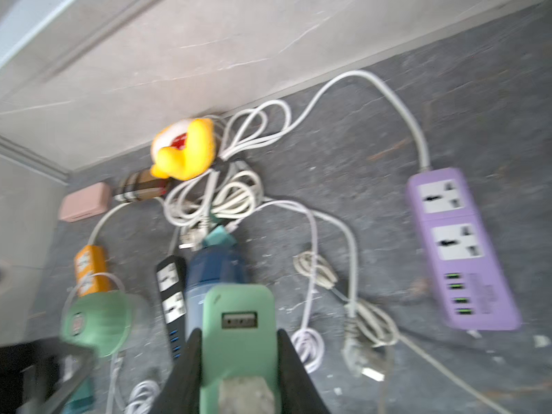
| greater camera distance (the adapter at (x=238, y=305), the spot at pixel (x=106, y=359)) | spot at pixel (x=106, y=359) |
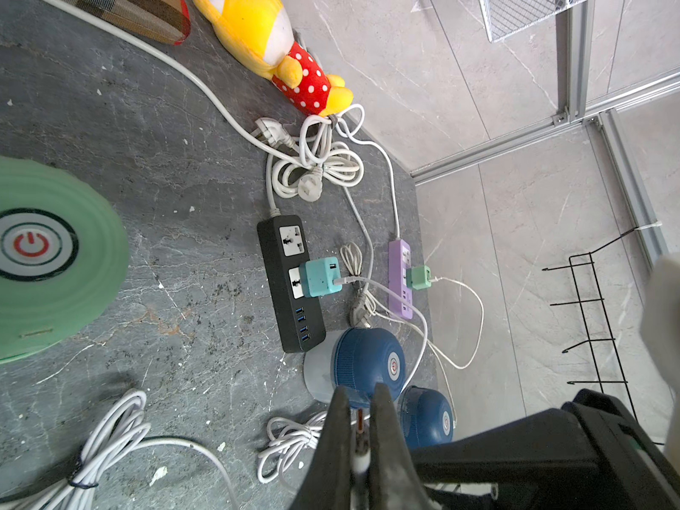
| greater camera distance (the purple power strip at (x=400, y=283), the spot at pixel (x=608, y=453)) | purple power strip at (x=400, y=283) |
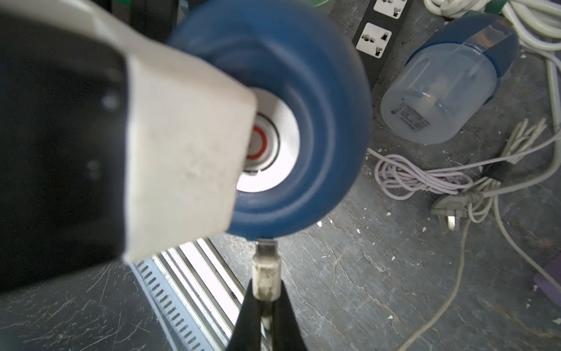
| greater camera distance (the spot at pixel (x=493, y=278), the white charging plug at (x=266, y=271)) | spot at pixel (x=493, y=278) |
